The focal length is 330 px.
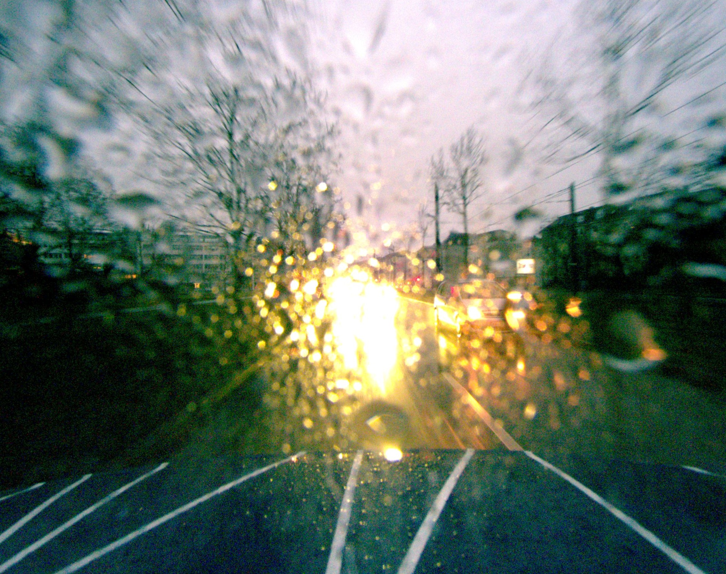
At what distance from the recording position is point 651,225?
37058 mm

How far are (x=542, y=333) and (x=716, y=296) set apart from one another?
24447 mm

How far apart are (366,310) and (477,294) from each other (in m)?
9.19

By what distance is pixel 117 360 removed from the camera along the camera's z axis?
21.1 feet

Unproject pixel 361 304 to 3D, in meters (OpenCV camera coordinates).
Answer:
(-0.06, 0.98, 18.90)

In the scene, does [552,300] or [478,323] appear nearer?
[478,323]

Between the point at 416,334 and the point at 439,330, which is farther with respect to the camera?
the point at 439,330

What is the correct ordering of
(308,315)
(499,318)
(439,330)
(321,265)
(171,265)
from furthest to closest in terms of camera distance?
(171,265)
(321,265)
(308,315)
(439,330)
(499,318)

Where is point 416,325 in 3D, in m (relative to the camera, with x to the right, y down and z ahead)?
(2.04, 1.43, 12.40)

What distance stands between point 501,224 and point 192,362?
22.1 meters

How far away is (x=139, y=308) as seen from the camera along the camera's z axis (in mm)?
19895

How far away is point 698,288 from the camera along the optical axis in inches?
1114

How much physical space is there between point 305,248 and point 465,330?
95.8 ft

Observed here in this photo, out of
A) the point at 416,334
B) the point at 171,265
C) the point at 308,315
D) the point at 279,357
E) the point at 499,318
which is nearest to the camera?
the point at 279,357

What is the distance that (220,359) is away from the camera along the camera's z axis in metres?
6.71

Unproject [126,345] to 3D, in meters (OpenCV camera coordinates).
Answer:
(-5.73, 1.42, 7.91)

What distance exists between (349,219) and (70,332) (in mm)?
18885

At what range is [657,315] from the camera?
12898mm

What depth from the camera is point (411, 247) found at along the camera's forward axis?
3839 cm

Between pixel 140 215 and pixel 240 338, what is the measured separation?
8.33 m

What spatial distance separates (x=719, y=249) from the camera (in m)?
28.8

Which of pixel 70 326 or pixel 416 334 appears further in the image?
pixel 70 326

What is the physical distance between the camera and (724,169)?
23.6 meters
